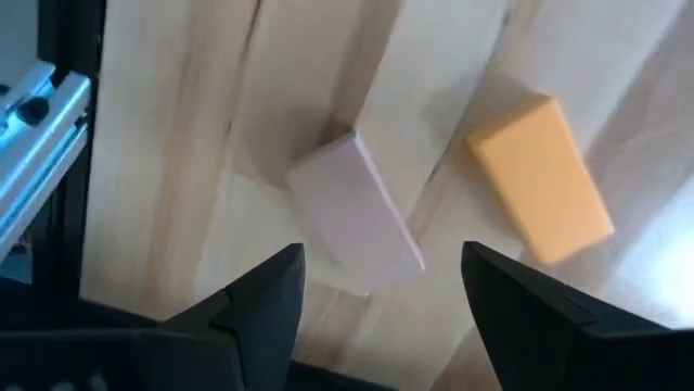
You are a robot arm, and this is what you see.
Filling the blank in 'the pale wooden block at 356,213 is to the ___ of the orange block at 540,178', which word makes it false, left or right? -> right
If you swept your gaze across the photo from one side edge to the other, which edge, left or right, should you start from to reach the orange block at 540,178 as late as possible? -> left
